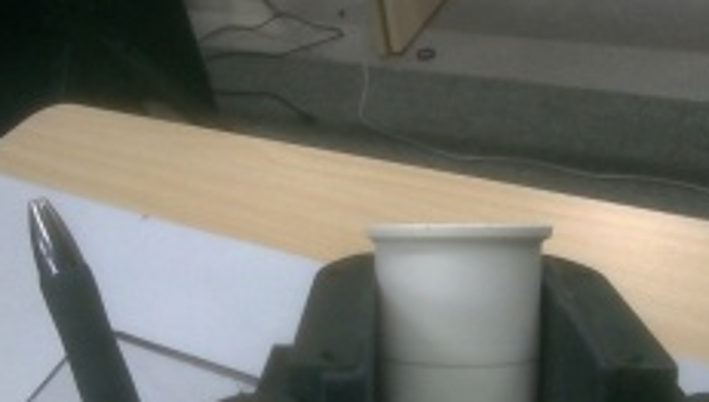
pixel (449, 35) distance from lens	181.9 cm
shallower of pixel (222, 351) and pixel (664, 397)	pixel (664, 397)
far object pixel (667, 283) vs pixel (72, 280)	pixel (667, 283)
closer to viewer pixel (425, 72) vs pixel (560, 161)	pixel (560, 161)
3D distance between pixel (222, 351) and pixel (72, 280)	14.5 cm
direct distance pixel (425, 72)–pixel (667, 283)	145.3 cm
